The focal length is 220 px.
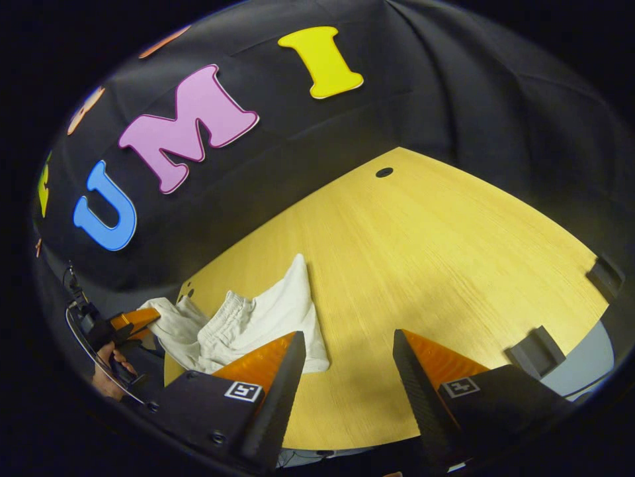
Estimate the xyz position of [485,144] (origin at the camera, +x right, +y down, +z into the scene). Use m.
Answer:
(0.540, -0.364, 0.467)

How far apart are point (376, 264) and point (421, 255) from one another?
0.09 metres

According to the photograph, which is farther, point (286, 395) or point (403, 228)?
point (403, 228)

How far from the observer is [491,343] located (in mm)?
155

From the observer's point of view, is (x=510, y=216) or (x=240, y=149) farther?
(x=240, y=149)

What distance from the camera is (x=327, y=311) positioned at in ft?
1.14

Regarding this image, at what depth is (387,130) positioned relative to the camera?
24.35 inches

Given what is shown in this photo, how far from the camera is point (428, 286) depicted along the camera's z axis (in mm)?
271

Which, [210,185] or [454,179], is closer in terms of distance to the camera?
[454,179]

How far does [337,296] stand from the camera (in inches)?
14.20

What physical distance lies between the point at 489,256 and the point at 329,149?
1.886 feet

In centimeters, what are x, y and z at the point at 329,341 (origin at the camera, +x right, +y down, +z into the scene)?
(1.6, 18.3, 29.7)

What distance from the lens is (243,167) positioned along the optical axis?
601 millimetres

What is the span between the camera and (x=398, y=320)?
261 mm

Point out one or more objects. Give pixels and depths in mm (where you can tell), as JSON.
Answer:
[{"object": "gathered waistband", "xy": [227, 317]}, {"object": "table", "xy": [445, 265], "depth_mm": 278}]

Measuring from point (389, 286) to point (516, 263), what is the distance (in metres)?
0.21

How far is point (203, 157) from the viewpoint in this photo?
20.53 inches

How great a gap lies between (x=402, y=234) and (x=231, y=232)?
2.072ft
